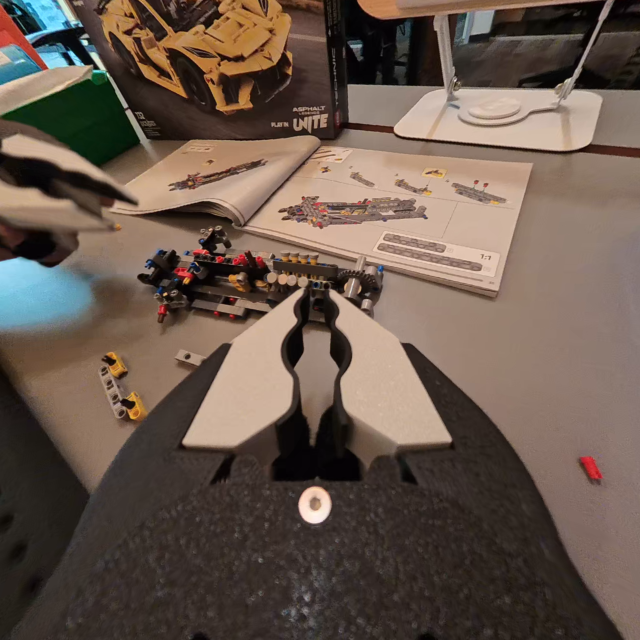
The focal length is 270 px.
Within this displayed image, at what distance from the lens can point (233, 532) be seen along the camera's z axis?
1.81 inches

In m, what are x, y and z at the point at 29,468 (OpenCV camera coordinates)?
(-0.180, 0.092, 0.166)

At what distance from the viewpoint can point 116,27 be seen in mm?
381

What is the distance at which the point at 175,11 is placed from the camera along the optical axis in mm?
343

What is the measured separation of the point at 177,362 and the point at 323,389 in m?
0.121

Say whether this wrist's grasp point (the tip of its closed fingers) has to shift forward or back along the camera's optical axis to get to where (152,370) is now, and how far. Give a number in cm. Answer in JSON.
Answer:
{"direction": "forward", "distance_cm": 6.2}

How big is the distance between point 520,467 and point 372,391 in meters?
0.036

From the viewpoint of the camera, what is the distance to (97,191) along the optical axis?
0.209 m

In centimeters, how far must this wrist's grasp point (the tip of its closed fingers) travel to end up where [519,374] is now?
13.8

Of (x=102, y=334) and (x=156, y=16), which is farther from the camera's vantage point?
(x=156, y=16)

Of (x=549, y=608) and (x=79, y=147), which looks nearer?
(x=549, y=608)

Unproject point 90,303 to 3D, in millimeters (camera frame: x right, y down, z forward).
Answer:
(-233, -16, 273)

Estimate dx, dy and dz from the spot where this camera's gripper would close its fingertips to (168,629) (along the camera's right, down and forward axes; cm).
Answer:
(-2.0, 5.8, -11.5)

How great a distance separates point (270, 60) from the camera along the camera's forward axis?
1.143ft

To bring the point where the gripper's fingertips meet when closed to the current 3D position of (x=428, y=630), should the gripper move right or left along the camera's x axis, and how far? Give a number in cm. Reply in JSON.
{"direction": "right", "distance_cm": 1.6}

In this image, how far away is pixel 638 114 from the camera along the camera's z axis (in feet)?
1.034

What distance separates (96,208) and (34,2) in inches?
248.76

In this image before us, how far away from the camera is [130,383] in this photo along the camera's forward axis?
21.1cm

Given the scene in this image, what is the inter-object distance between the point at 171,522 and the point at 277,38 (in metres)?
0.474

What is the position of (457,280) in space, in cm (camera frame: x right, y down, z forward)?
(11.0, -3.1, 21.4)

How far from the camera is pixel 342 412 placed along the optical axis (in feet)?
0.234

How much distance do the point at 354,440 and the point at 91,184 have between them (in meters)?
0.264

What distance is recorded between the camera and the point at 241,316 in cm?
22.3

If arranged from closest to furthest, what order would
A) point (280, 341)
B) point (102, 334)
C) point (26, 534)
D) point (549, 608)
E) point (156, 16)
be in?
point (549, 608), point (280, 341), point (26, 534), point (102, 334), point (156, 16)

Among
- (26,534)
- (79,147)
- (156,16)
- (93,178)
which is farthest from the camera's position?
(79,147)

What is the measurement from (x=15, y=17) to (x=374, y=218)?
6423 mm

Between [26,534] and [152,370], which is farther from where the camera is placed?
[152,370]
